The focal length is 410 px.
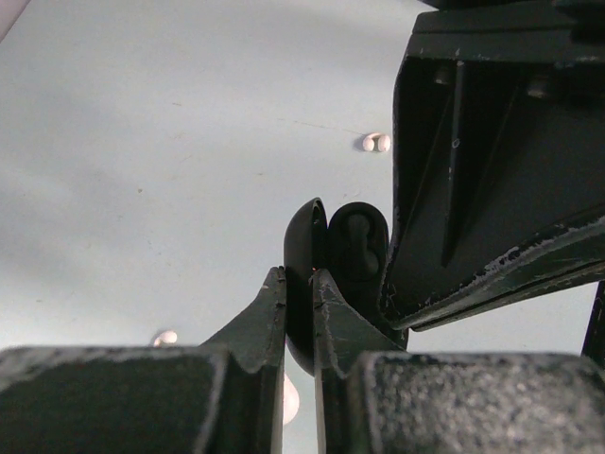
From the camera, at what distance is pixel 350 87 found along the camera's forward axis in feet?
1.456

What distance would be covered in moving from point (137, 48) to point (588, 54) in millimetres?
506

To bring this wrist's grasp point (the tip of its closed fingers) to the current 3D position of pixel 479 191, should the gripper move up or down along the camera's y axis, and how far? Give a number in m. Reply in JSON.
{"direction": "up", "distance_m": 0.028}

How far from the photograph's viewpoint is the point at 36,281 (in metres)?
0.405

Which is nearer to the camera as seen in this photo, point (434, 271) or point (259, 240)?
point (434, 271)

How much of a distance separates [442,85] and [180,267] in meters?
0.345

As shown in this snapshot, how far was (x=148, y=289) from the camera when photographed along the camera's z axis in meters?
0.397

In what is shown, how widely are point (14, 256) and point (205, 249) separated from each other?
0.196 m

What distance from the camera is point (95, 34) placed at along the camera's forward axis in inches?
18.85

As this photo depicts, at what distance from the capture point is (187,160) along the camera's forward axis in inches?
16.98

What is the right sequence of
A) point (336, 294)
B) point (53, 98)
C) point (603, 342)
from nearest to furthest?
point (336, 294)
point (603, 342)
point (53, 98)

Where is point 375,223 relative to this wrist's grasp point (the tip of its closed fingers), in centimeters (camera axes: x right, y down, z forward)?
(2.9, -2.1, 1.2)

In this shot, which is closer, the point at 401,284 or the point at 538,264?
the point at 538,264

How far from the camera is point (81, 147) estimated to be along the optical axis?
0.441m

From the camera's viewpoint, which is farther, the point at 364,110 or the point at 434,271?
the point at 364,110

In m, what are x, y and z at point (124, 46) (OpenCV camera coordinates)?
(-0.207, -0.209, 0.473)

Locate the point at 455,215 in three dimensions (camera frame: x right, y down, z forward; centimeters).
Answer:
(3.7, -0.3, 9.9)

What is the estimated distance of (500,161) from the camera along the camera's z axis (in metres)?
0.089

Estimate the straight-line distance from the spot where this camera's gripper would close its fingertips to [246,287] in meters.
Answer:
0.253

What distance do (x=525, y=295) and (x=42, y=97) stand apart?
0.527 meters

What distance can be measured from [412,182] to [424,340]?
29.4cm

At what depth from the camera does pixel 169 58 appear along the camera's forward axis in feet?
1.528

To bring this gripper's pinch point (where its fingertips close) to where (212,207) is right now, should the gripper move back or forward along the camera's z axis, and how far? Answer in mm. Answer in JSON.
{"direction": "forward", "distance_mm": 267}

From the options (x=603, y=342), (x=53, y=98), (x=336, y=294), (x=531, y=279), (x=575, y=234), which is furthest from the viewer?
(x=53, y=98)

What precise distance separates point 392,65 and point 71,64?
0.368 meters

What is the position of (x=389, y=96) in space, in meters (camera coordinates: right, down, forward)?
(0.095, -0.142, 0.439)

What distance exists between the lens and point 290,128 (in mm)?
435
